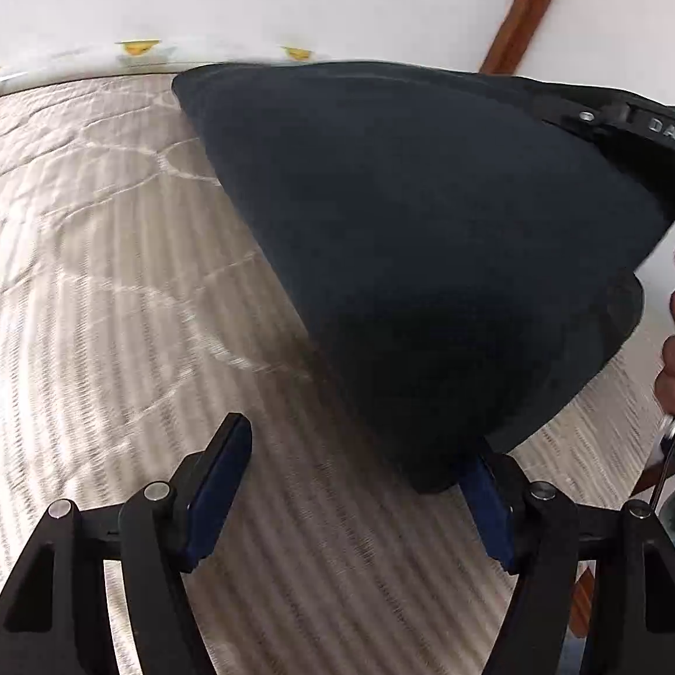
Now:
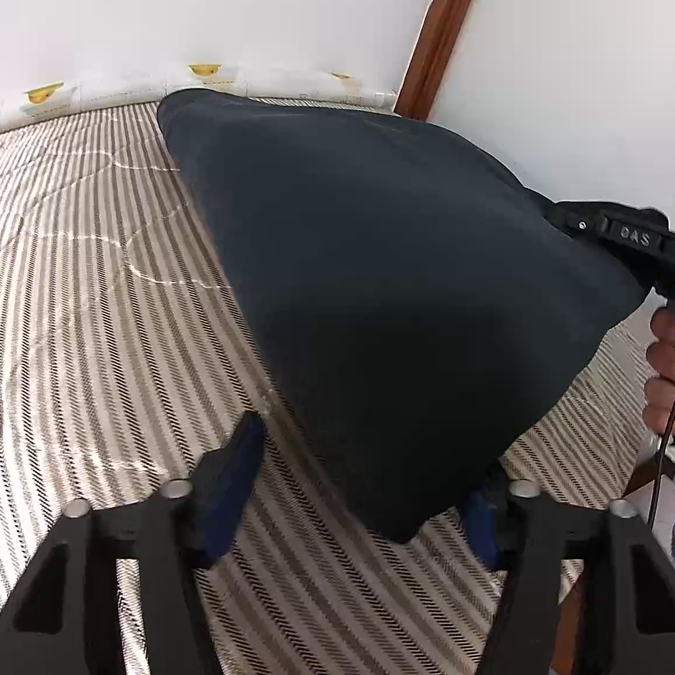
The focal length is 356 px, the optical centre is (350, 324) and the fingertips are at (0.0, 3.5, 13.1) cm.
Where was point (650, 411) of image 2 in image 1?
[666, 380]
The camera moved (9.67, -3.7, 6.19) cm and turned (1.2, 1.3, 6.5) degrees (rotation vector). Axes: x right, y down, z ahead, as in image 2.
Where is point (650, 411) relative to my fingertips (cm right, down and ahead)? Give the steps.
Match in image 1: (666, 380)
Lens distortion: too large to triangulate
Estimated depth ≈ 15.1 cm
Right of the camera ≈ 17.8 cm
Down from the camera ≈ 5.2 cm
From the fingertips = (right, down, depth) - fingertips = (17.8, 5.2, 15.1) - (0.0, 3.5, 13.1) = (17.8, 1.7, 2.0) cm
Between the fingers? no
